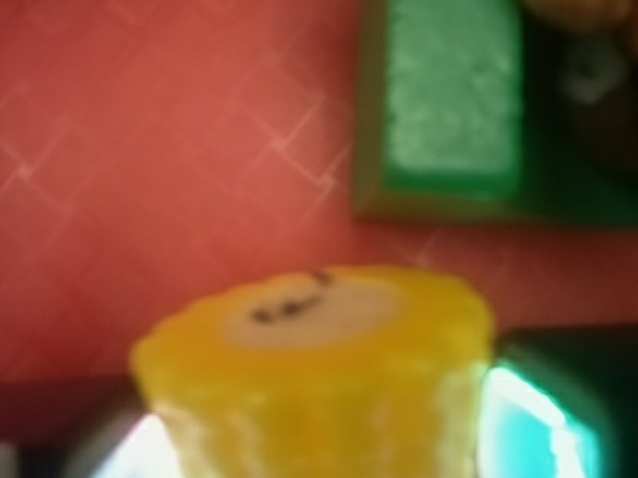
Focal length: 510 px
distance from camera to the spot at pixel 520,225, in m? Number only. 0.066
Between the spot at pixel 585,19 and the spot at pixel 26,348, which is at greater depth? spot at pixel 26,348
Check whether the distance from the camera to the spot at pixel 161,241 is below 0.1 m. yes
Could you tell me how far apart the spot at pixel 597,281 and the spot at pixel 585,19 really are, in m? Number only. 0.043
